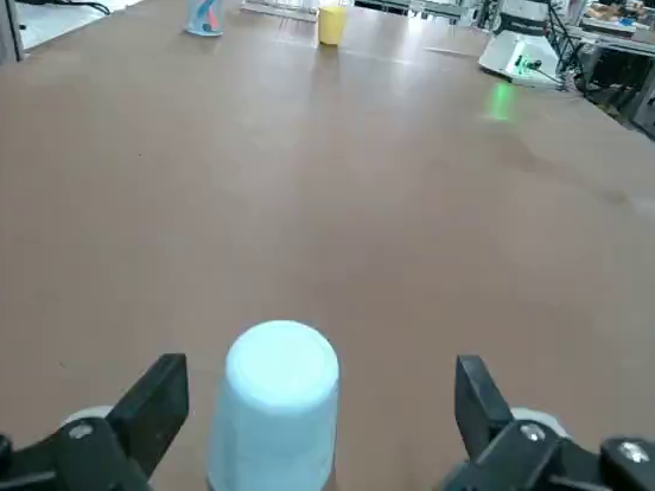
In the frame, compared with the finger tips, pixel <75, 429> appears lower.
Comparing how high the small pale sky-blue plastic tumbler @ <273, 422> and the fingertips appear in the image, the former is lower.
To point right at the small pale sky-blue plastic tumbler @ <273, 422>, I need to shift 1.1 inches left and 2.3 inches down.
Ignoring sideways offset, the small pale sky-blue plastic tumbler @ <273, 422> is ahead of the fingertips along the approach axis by 2.2 inches.
